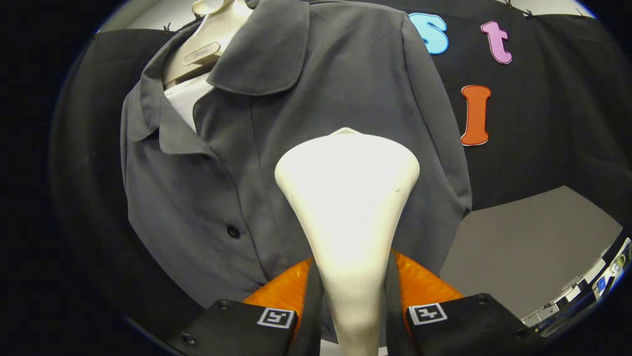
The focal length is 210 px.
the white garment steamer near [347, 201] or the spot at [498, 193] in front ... The white garment steamer near [347, 201].
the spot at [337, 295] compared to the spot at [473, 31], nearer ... The spot at [337, 295].
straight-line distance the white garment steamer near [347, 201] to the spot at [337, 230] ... 2.1 centimetres.
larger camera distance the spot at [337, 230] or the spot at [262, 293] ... The spot at [337, 230].
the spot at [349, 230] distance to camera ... 11.6 centimetres.
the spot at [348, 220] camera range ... 11.8 centimetres.
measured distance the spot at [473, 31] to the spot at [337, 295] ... 118.1 centimetres.
